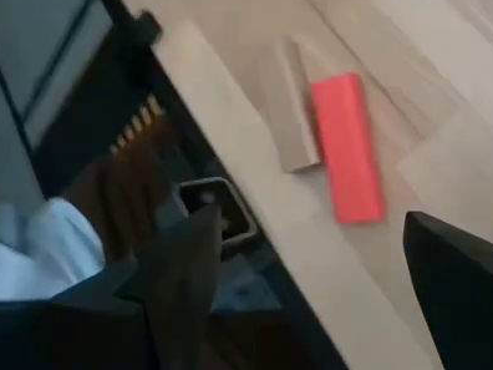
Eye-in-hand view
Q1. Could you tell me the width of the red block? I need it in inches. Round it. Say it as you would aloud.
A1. one inch

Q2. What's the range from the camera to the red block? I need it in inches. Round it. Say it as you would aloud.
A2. eight inches

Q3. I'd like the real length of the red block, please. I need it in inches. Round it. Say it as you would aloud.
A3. three inches

